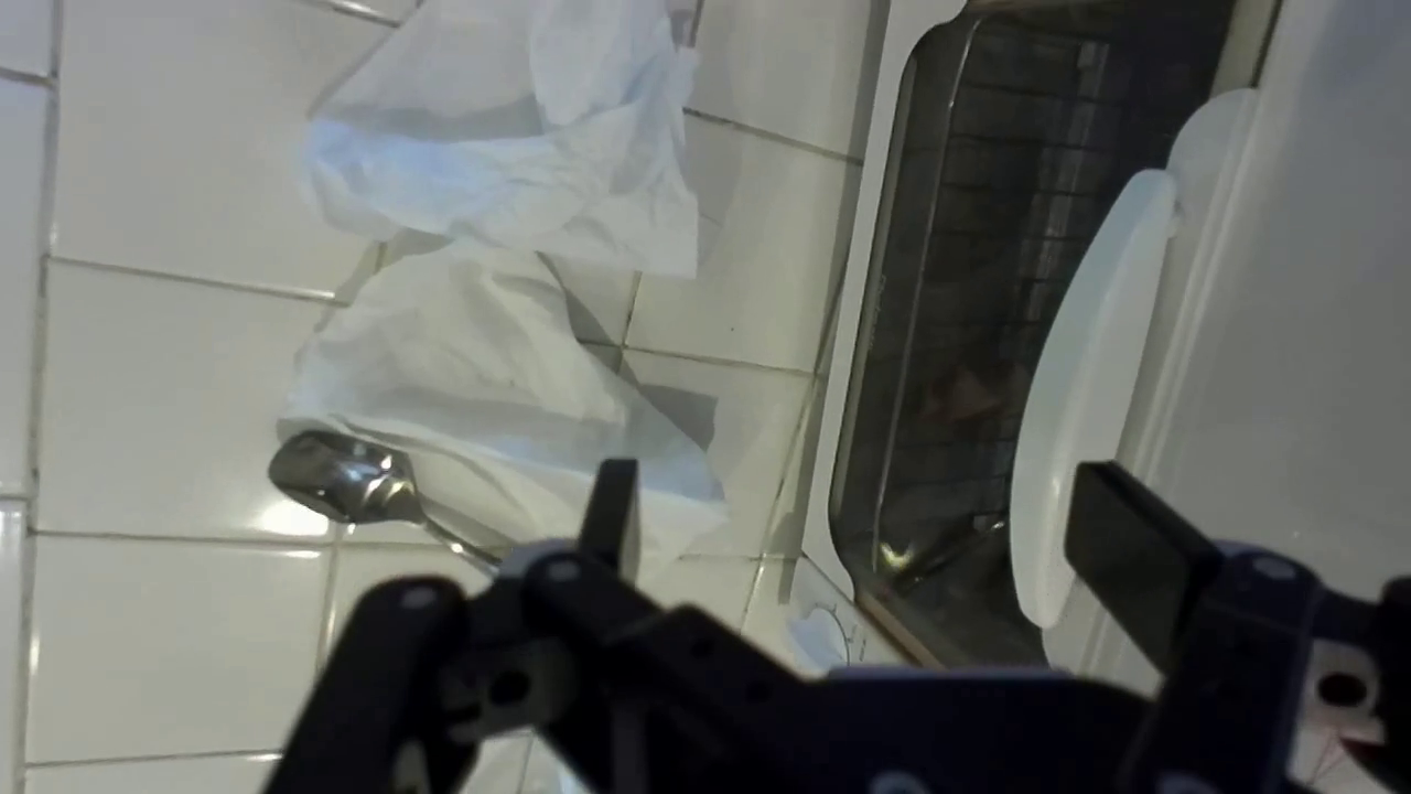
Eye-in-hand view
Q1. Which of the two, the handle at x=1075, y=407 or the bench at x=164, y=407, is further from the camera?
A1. the bench

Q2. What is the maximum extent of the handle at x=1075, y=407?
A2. about 5.5 inches

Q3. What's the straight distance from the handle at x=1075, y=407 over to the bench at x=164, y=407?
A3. about 13.3 inches

